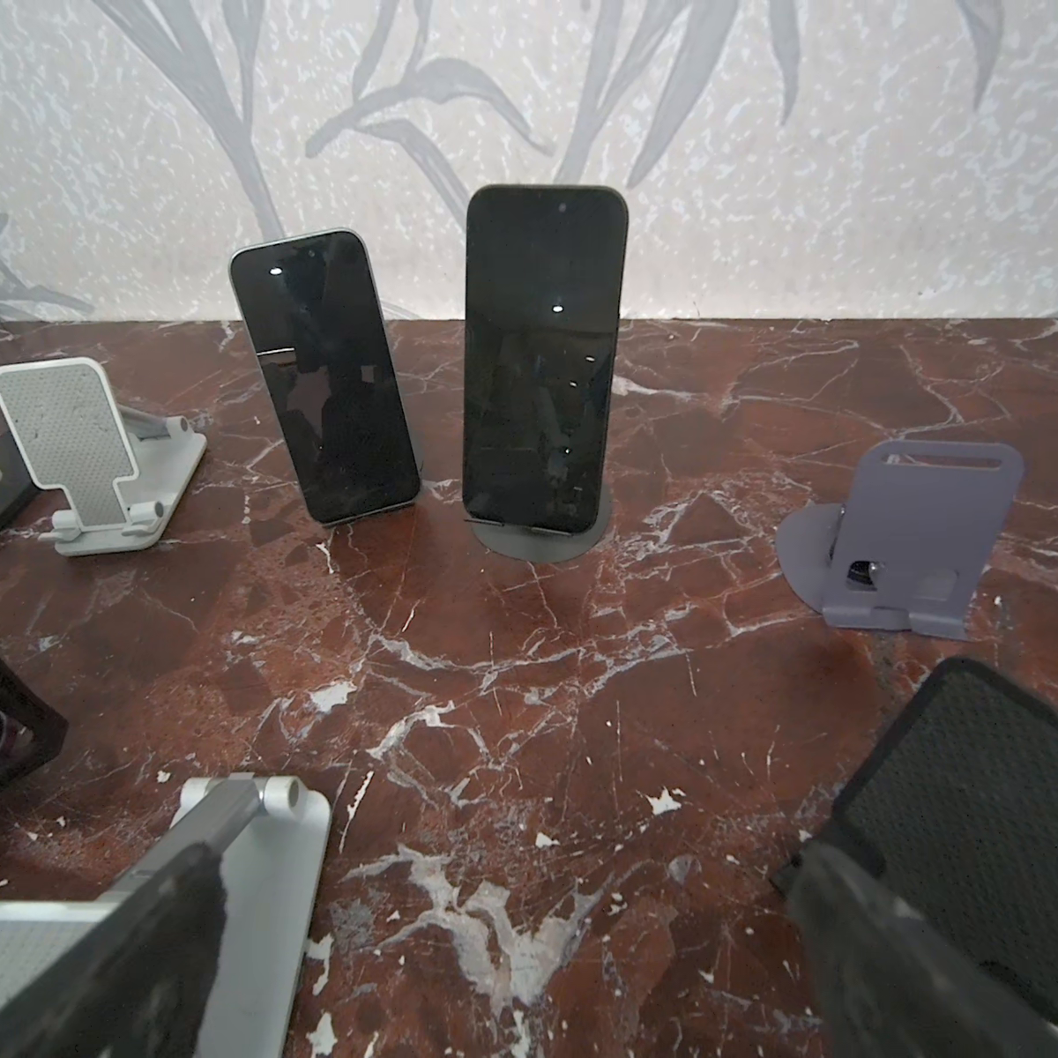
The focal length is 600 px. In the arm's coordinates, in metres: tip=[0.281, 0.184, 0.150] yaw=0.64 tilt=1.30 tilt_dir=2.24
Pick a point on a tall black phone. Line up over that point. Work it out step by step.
Tall black phone: pixel (542, 358)
Spot straight below the gripper: (551, 1053)
Gap right in the image ≈ 0.019 m
Gap up in the image ≈ 0.219 m
Image right, in the arm's axes = (cos(yaw), sin(yaw)) = (cos(0.64), sin(0.64)) = (0.802, 0.597)
Image up, in the arm's axes = (-sin(yaw), cos(yaw)) = (-0.597, 0.802)
Move = gap right × image right + gap up × image up = 0.019 × (0.802, 0.597) + 0.219 × (-0.597, 0.802) = (-0.116, 0.187) m
Target = tip + move = (0.281, 0.184) + (-0.116, 0.187) = (0.165, 0.371) m
Length of the move = √((-0.116)² + 0.187²) = 0.220 m
Already lined up (within 0.02 m)? 0.220 ≥ 0.02, so no
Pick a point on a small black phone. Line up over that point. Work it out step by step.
Small black phone: pixel (324, 376)
Spot straight below the gripper: (551, 1053)
Gap right in the image ≈ -0.101 m
Gap up in the image ≈ 0.265 m
Image right, in the arm's axes = (cos(yaw), sin(yaw)) = (cos(0.64), sin(0.64)) = (0.802, 0.597)
Image up, in the arm's axes = (-sin(yaw), cos(yaw)) = (-0.597, 0.802)
Move = gap right × image right + gap up × image up = -0.101 × (0.802, 0.597) + 0.265 × (-0.597, 0.802) = (-0.239, 0.152) m
Target = tip + move = (0.281, 0.184) + (-0.239, 0.152) = (0.042, 0.336) m
Length of the move = √((-0.239)² + 0.152²) = 0.283 m
Already lined up (within 0.02 m)? 0.283 ≥ 0.02, so no
